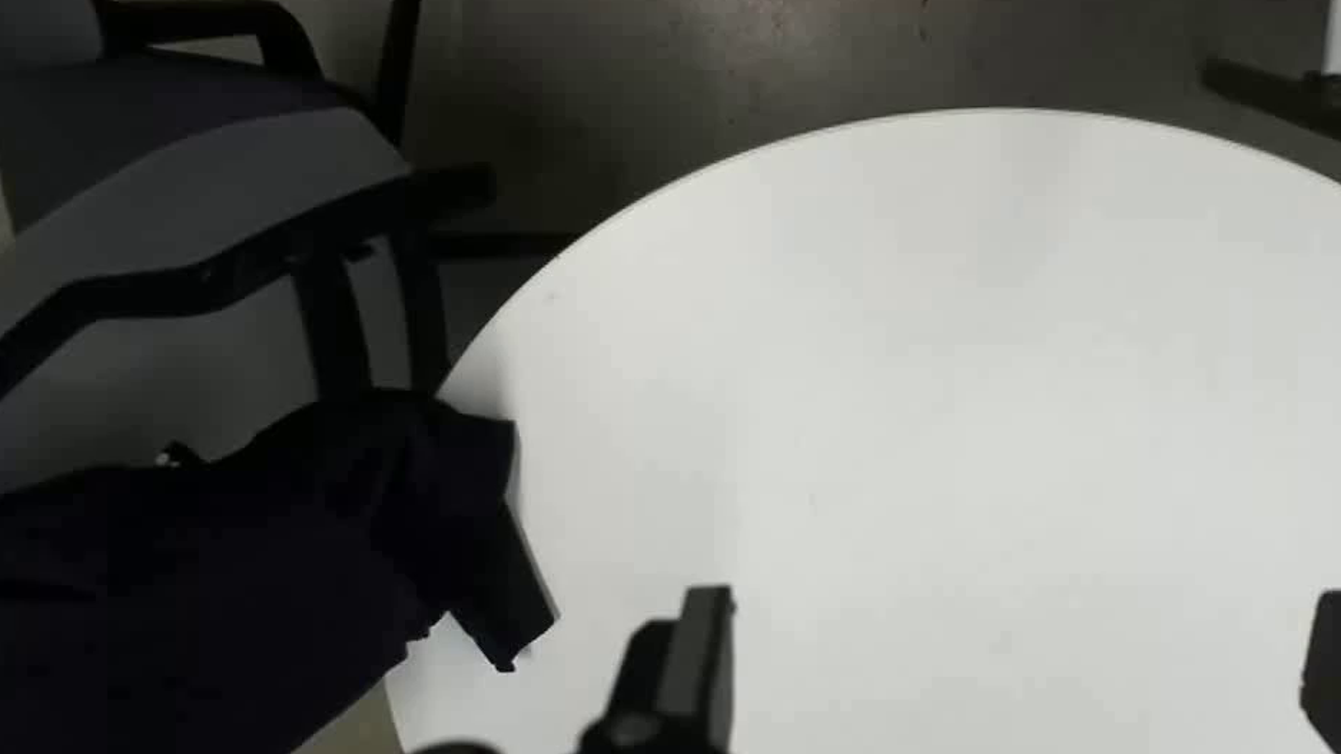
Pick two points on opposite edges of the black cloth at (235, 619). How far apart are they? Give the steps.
True size ≈ 15.8 cm
Endpoints: (161, 468), (297, 746)
Size in the image = √((297 - 161)² + (746 - 468)²) = 309 px
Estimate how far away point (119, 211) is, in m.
0.680
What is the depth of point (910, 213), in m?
0.595
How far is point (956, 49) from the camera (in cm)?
131.0
